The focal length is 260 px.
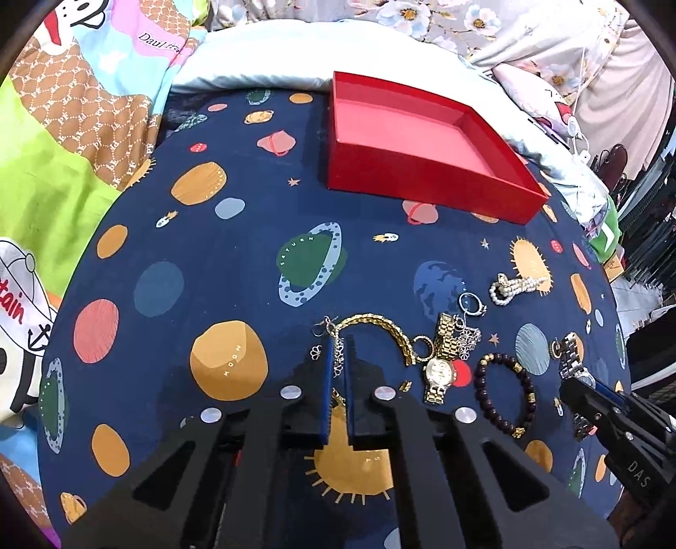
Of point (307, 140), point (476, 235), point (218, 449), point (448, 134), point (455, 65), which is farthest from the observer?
point (455, 65)

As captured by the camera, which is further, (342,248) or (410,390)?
(342,248)

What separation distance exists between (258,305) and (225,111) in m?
0.298

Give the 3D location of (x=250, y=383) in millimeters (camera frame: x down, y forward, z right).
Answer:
(60, 128, -48)

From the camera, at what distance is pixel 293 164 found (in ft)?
0.753

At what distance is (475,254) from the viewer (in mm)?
209

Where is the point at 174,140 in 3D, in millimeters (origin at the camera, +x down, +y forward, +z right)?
(-159, 234, -194)

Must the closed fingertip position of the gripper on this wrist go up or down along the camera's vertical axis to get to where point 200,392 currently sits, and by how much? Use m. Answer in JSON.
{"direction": "down", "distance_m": 0.031}

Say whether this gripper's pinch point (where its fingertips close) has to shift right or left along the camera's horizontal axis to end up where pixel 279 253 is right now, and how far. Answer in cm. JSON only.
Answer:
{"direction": "left", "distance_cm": 4.0}

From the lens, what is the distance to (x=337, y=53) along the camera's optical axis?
416mm

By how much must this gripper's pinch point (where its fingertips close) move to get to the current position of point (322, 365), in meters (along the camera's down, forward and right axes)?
(-0.002, -0.040, -0.006)

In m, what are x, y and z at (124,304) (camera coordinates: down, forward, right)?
(0.021, 0.132, -0.145)

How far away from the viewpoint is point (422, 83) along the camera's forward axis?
1.300ft

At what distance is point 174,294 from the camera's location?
0.145 meters

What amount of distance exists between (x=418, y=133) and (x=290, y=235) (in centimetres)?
25.8

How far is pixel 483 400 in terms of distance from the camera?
0.140 meters

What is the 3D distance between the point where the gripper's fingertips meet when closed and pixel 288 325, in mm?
35

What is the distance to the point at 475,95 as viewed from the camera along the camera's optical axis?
19.30 inches

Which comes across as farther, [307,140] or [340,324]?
[307,140]

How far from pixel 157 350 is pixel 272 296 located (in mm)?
83

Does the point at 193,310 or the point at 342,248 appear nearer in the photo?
the point at 193,310

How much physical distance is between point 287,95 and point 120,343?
0.385 meters

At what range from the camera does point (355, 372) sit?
0.090 metres

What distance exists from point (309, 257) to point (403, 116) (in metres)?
0.306

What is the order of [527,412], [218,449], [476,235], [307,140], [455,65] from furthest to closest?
[455,65]
[307,140]
[476,235]
[527,412]
[218,449]

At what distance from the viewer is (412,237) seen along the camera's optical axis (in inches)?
8.01

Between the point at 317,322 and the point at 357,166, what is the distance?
0.124 meters
